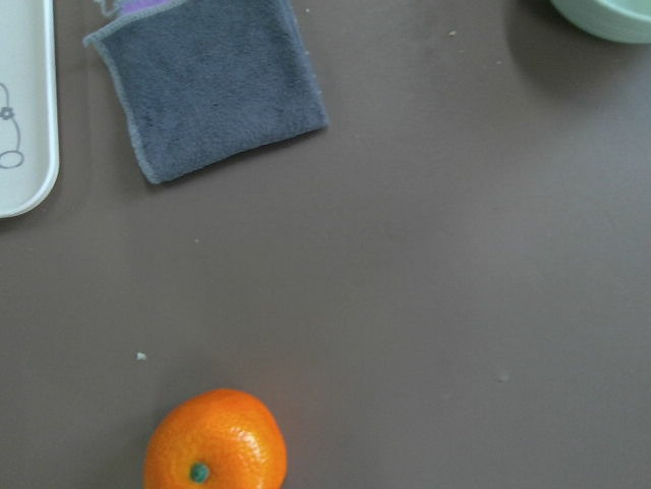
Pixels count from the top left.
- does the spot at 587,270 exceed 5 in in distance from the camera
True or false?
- True.
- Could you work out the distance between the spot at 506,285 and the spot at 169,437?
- Approx. 8.2 in.
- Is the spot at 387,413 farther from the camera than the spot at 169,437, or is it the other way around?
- The spot at 387,413.
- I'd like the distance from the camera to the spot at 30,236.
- Approx. 12.3 in.
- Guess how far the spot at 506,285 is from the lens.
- Approx. 11.2 in.
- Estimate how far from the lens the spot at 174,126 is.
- Approx. 11.9 in.
